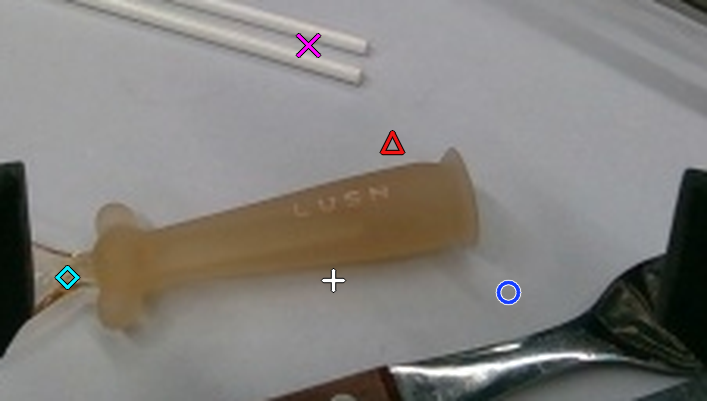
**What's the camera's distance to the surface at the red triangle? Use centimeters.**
16.6 cm

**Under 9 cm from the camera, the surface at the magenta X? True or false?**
false

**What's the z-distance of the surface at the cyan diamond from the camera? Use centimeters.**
14.1 cm

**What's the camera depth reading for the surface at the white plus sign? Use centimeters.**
14.6 cm

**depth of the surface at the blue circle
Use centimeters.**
14.4 cm

